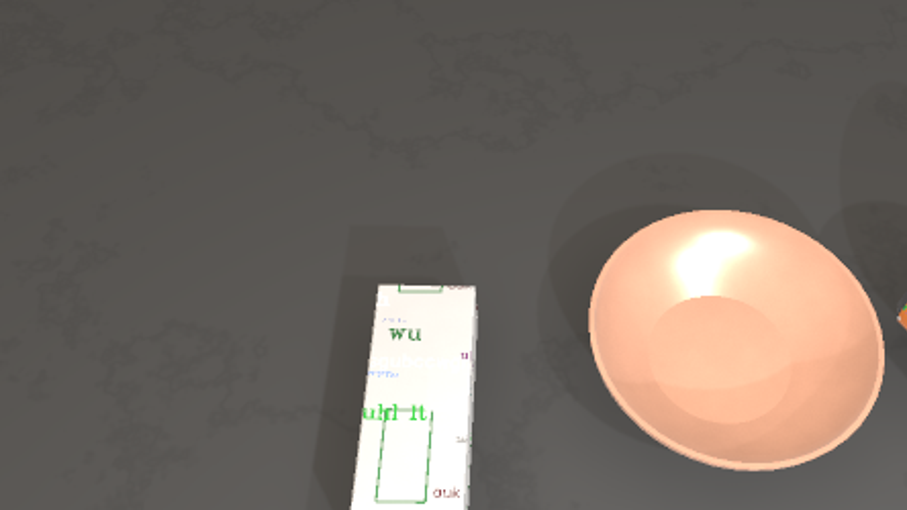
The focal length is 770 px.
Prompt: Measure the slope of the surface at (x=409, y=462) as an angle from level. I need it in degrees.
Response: 0 deg

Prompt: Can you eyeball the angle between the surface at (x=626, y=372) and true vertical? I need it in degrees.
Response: 52 deg

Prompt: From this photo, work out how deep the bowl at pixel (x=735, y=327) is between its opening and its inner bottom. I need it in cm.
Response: 3.0 cm

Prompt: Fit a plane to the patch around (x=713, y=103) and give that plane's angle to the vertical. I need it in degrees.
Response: 90 deg

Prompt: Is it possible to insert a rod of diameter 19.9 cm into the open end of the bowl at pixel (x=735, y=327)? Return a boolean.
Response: false

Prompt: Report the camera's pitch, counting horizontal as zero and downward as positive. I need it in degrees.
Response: 56 deg

